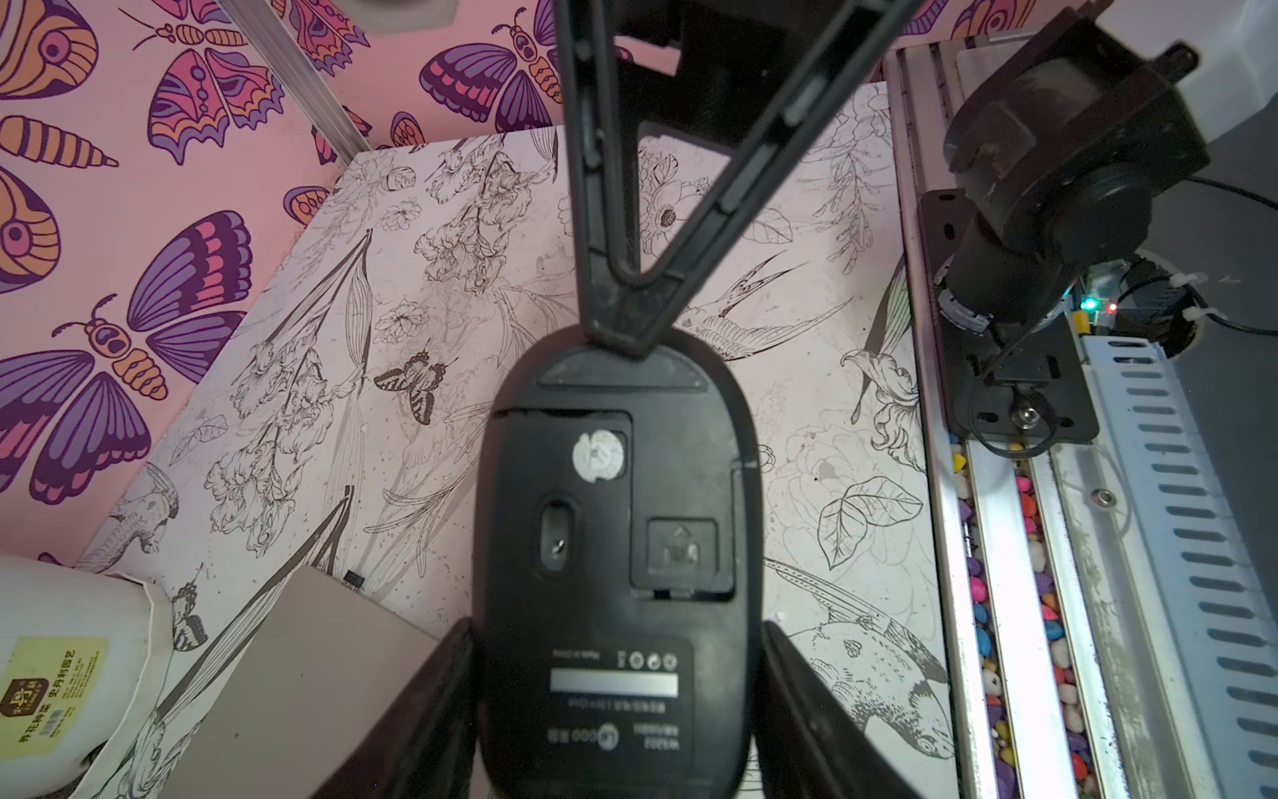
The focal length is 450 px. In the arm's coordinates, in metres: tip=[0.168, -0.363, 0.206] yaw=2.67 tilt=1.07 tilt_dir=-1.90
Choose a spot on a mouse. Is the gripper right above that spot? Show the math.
Mouse: pixel (616, 483)
Spot straight below the gripper: (619, 645)
Offset right in the picture ≈ 0.006 m
Offset up in the picture ≈ 0.023 m
Picture right, in the arm's axes = (cos(yaw), sin(yaw)) = (cos(2.67), sin(2.67)) = (-0.891, 0.454)
Picture up, in the arm's axes = (-sin(yaw), cos(yaw)) = (-0.454, -0.891)
Move = offset right * picture right + offset up * picture up = 0.006 * (-0.891, 0.454) + 0.023 * (-0.454, -0.891) = (-0.016, -0.018) m
Target = tip + move = (0.168, -0.363) + (-0.016, -0.018) = (0.152, -0.381) m
Length of the move = sqrt((-0.016)^2 + (-0.018)^2) = 0.024 m
Lined up (within 0.02 m)? 0.024 >= 0.02, so no
